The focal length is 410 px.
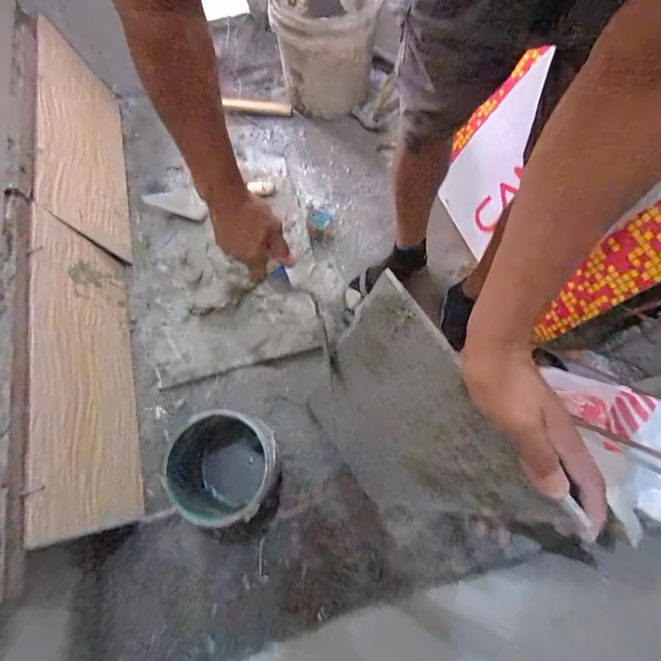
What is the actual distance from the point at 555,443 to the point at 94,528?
75.0 cm

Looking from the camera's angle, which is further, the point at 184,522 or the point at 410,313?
the point at 184,522

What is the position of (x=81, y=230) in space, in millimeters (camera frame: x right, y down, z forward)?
(-567, -231, 895)

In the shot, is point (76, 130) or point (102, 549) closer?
point (102, 549)

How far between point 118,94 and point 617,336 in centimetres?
149.2

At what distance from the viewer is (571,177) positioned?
0.30 m

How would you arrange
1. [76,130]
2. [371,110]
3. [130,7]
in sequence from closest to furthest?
[130,7], [76,130], [371,110]

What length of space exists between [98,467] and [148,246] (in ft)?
1.86

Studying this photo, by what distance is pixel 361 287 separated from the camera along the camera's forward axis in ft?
3.29

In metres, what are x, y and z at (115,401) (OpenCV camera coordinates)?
(-0.462, 0.148, 0.880)

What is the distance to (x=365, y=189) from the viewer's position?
1145 mm

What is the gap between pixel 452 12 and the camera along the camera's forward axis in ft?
1.74

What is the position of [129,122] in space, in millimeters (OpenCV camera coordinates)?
(-631, -656, 1213)

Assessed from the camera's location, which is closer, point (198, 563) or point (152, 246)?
point (198, 563)

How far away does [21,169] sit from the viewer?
756 millimetres

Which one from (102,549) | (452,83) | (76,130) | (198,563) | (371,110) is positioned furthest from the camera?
(371,110)

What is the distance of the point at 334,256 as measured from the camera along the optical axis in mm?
1078

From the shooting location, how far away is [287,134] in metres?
1.22

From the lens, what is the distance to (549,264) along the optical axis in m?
0.32

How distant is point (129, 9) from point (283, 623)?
959 millimetres

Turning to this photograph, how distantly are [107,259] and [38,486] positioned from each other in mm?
532

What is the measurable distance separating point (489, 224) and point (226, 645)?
1041 mm

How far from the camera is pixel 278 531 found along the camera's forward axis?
2.858ft
